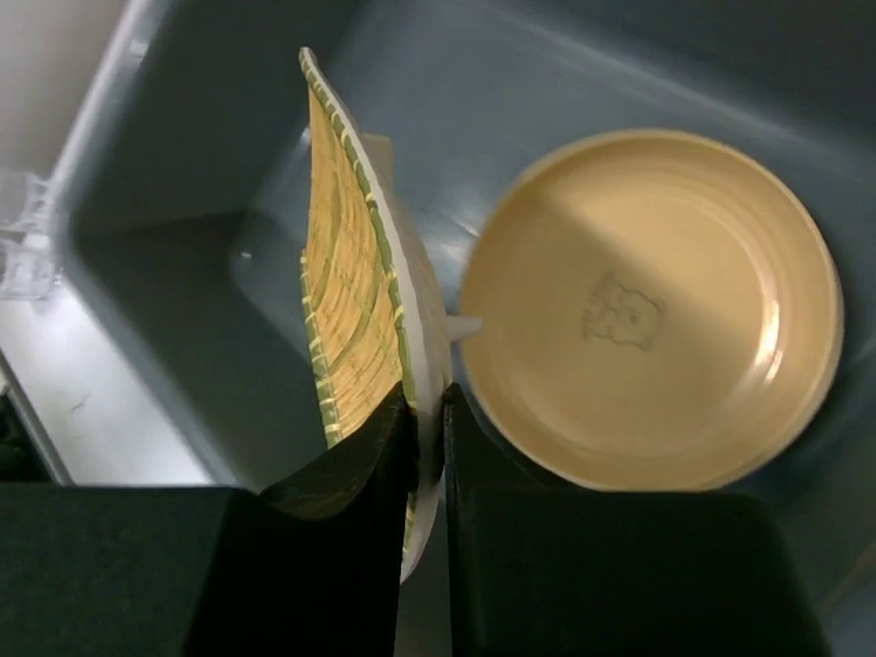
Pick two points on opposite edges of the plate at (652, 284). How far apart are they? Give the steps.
Physical span ≈ 20.1 cm
Edges: (461, 310), (841, 310)
Span in pixels = 841 − 461 = 380 px
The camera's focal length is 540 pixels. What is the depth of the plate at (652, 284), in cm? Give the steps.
Depth = focal length × physical span ÷ span in pixels = 540 × 20.1 ÷ 380 = 28.6 cm
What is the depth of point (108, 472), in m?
0.572
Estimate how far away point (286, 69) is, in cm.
43.2
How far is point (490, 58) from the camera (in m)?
0.392
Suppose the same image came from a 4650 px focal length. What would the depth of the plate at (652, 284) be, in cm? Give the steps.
Depth = focal length × physical span ÷ span in pixels = 4650 × 20.1 ÷ 380 = 246.0 cm
